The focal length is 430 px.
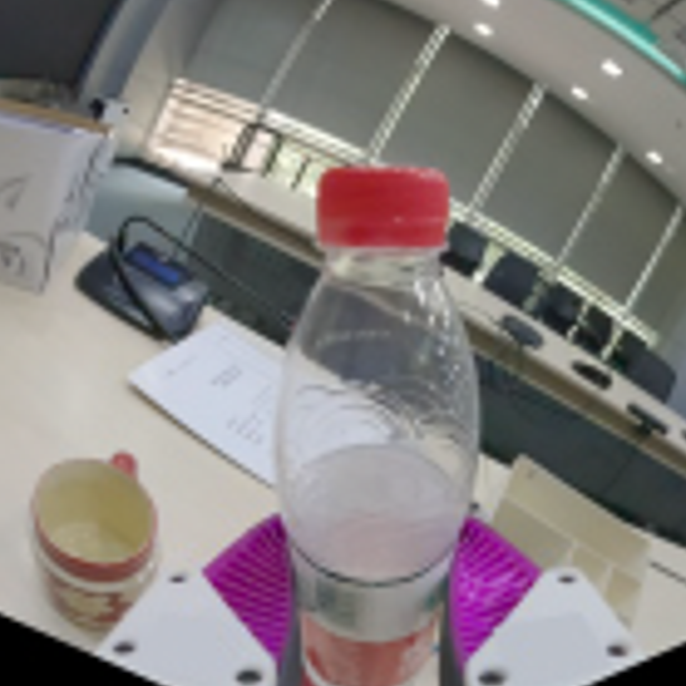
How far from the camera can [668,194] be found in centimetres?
426.2

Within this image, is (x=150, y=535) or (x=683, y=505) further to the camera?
(x=683, y=505)

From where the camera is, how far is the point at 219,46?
4.032 metres

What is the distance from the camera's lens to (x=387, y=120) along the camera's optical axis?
4.374m

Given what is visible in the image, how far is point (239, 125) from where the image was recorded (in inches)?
174.32

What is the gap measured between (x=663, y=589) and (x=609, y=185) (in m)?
5.331

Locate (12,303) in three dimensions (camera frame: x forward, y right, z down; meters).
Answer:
(0.432, -0.434, -0.051)

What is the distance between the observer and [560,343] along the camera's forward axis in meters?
2.079

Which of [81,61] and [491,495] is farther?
[81,61]

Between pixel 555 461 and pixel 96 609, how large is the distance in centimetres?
211.7

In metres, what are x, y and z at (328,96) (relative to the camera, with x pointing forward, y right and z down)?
(4.295, -0.216, -2.774)

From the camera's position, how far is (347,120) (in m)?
4.399

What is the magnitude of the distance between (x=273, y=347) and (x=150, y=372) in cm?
22.7

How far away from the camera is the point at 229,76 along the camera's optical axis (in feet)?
13.755

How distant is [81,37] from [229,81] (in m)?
1.974

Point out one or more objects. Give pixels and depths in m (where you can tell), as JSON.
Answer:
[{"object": "clear plastic bottle", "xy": [377, 426]}, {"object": "small cream cup", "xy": [96, 540], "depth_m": 0.188}, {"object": "dark bag", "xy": [155, 283], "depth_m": 0.578}, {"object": "red cap", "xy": [397, 209]}, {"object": "beige boxy machine", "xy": [7, 185]}]

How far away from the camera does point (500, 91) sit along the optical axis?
4142 mm

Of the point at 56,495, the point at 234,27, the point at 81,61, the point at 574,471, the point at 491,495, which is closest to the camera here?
the point at 56,495
